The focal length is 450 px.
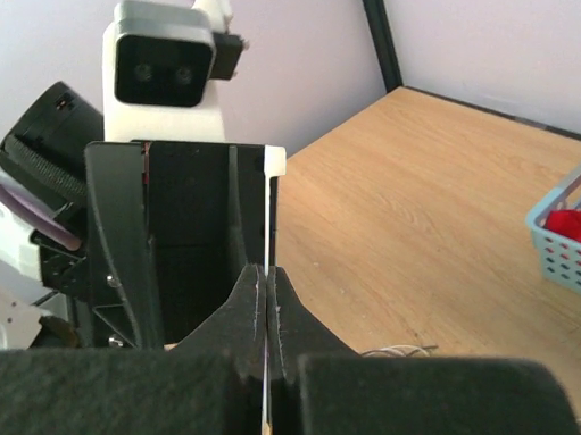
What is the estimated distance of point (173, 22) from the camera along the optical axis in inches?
7.46

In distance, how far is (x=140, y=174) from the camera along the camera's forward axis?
188mm

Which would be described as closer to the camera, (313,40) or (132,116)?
(132,116)

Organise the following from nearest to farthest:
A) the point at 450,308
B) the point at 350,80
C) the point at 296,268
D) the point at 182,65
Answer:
1. the point at 182,65
2. the point at 450,308
3. the point at 296,268
4. the point at 350,80

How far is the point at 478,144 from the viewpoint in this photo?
0.694 m

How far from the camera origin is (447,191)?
2.115 feet

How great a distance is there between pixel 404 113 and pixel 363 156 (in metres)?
0.136

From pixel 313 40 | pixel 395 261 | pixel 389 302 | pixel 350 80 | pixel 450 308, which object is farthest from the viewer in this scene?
pixel 350 80

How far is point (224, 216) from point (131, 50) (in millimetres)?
83

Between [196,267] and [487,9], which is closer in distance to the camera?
[196,267]

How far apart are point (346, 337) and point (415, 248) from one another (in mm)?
155

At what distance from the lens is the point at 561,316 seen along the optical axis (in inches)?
17.62

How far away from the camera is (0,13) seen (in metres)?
0.626

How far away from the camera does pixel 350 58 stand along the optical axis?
3.040 ft

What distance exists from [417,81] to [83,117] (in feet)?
2.630

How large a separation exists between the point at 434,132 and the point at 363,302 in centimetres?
36.0

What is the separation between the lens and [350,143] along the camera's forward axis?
2.751ft

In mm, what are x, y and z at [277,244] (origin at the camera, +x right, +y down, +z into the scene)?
(-20, 44, 714)

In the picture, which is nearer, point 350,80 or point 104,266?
point 104,266

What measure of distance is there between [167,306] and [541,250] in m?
0.398

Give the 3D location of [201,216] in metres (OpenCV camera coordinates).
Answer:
(-0.042, 0.000, 0.211)

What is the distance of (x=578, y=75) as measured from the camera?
0.610m

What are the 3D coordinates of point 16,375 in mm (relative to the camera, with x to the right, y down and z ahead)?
(-20, 12, 32)
